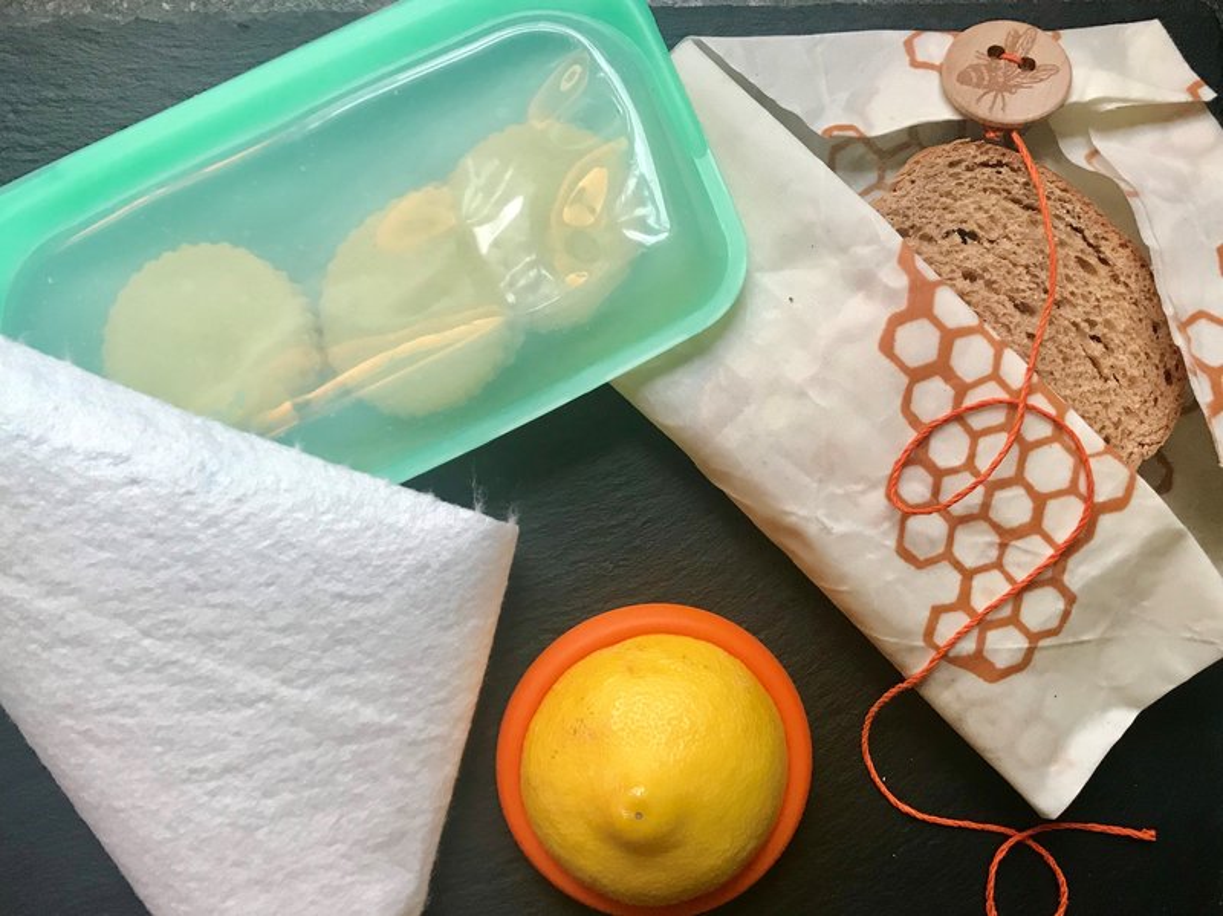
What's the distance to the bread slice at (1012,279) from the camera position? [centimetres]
About 37.7 centimetres.
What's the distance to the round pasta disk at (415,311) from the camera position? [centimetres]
About 36.9 centimetres.
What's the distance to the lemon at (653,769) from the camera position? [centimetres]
About 34.0 centimetres.
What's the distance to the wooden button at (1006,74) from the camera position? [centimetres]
About 37.8 centimetres.
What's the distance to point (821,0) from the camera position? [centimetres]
About 41.2 centimetres.
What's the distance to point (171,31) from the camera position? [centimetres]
About 40.1 centimetres.
